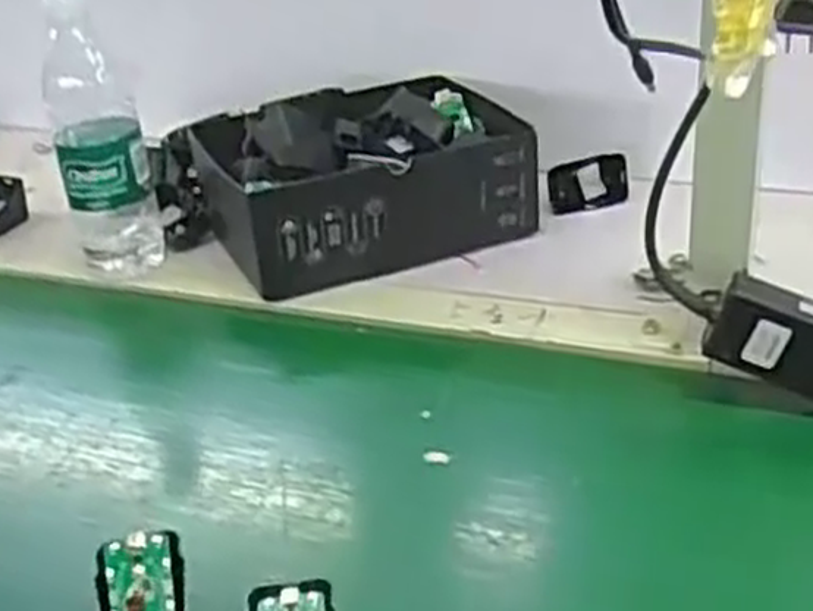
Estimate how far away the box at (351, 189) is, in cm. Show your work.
Opposite edges: (205, 214), (537, 135)
Actual span ≈ 28.3 cm
Span in the image = √((537 - 205)² + (214 - 135)²) = 341 px
Focal length ≈ 1100 px
Distance = focal length · actual span / span in the image = 1100 · 28.3 / 341 = 91.3 cm
